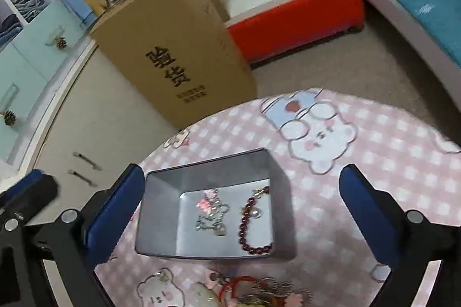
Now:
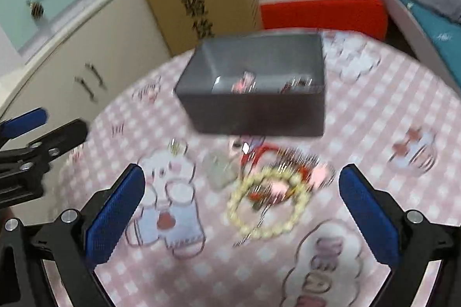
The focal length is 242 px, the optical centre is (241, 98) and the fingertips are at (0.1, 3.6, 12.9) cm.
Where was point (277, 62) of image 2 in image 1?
[234, 176]
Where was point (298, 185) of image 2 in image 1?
out of view
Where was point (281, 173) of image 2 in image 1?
out of view
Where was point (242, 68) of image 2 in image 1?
[203, 184]
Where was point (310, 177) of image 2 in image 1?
out of view
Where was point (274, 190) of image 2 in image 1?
out of view
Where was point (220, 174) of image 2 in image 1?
[205, 303]
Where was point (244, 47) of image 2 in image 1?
[198, 170]
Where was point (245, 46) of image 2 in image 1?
[198, 169]
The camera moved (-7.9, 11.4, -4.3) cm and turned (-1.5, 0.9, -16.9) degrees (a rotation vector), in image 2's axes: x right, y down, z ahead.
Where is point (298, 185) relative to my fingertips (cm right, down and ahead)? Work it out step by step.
Match in image 1: out of view, so can't triangulate
Depth by eye: about 18.9 cm
Right of the camera: about 4.8 cm
Down from the camera: about 7.2 cm
Offset = (right, down, depth) - fingertips = (4.8, 7.2, 18.9) - (0.1, 3.6, 12.9) = (4.7, 3.6, 6.0) cm
Between the fingers? no
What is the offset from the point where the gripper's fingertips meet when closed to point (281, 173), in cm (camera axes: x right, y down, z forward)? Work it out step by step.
Match in image 1: out of view, so can't triangulate
Depth by eye: about 20.1 cm
Right of the camera: about 3.5 cm
Down from the camera: about 6.5 cm
Offset = (right, down, depth) - fingertips = (3.5, 6.5, 20.1) - (0.1, 3.6, 12.9) = (3.4, 2.9, 7.2) cm
Between the fingers? no
